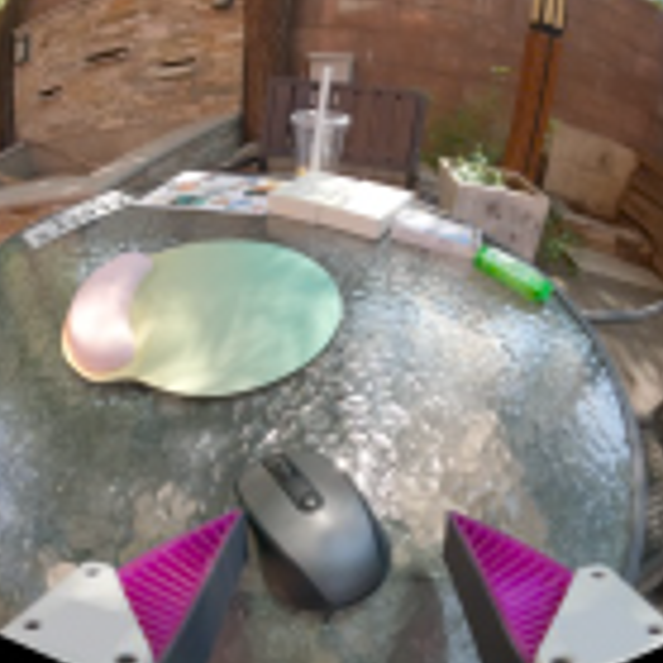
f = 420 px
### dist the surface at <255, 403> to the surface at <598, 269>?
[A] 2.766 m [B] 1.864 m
[A] 2.766 m

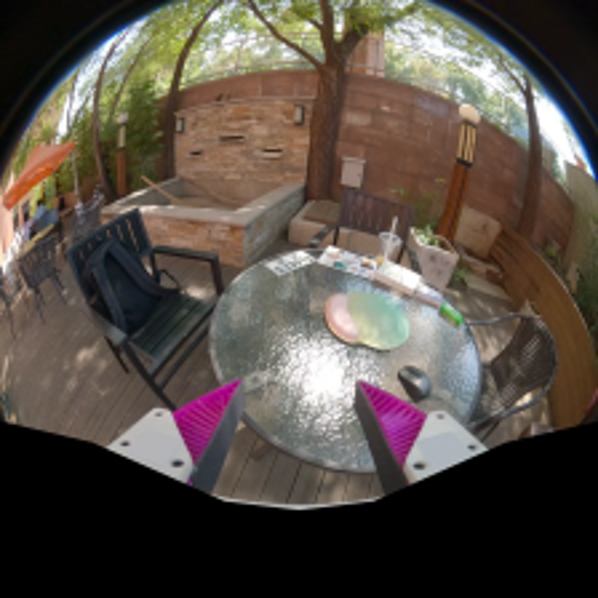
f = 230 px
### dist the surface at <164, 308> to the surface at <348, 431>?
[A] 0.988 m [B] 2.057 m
[A] 0.988 m

